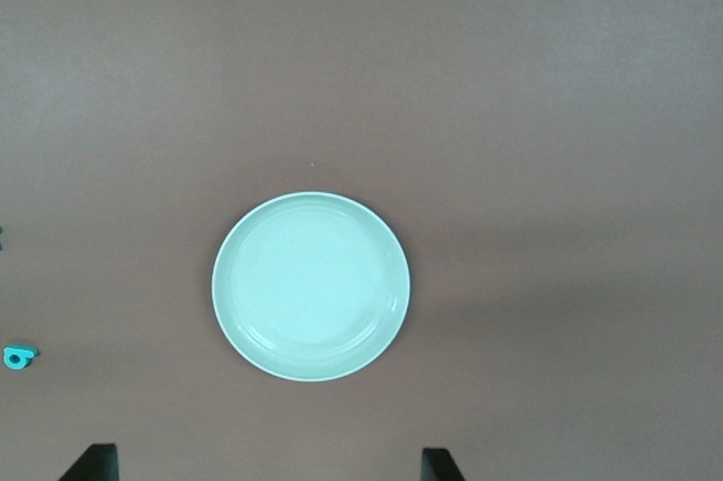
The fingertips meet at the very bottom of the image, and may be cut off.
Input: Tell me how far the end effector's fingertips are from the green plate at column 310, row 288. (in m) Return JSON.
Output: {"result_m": 0.376}
